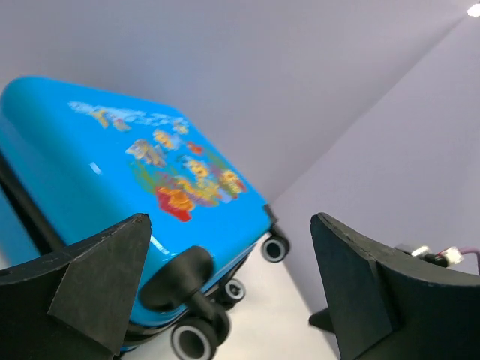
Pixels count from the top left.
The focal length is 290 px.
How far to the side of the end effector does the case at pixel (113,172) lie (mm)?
left: 150 mm
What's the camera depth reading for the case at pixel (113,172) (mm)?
356 mm
